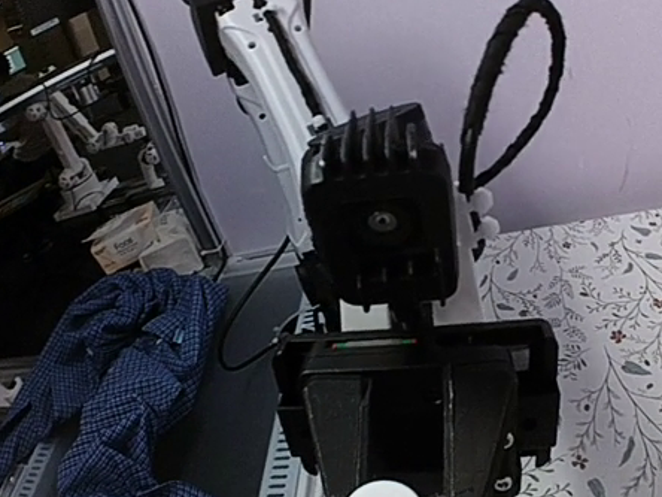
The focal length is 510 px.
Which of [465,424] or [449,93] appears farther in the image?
[449,93]

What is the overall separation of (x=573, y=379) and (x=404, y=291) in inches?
16.22

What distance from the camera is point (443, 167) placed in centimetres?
11.6

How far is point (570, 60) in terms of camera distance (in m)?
0.606

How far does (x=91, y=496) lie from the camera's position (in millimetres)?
439

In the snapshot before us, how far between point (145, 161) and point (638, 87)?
1.067 meters

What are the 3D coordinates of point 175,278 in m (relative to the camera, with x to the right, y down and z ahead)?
(-0.236, 0.044, 0.745)

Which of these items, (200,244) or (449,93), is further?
(200,244)

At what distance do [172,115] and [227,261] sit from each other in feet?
0.851

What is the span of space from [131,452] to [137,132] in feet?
2.917

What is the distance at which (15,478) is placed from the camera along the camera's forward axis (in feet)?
1.840

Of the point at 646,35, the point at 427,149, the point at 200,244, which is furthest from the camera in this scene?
the point at 200,244

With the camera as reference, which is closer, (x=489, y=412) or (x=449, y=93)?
(x=489, y=412)

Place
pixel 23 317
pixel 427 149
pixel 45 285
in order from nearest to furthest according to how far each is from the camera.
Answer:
pixel 427 149, pixel 23 317, pixel 45 285

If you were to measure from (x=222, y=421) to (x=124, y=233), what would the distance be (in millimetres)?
505

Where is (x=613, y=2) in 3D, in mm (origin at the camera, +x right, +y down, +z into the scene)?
(366, -333, 547)

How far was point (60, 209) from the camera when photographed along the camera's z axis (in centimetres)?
126.8

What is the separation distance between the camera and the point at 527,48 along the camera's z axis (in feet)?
1.993

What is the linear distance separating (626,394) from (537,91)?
0.423 metres

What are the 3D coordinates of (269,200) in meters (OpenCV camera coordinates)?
(-0.096, -0.074, 0.784)

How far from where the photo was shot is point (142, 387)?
544 millimetres

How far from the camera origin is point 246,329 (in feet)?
2.252

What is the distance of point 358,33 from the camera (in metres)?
0.629
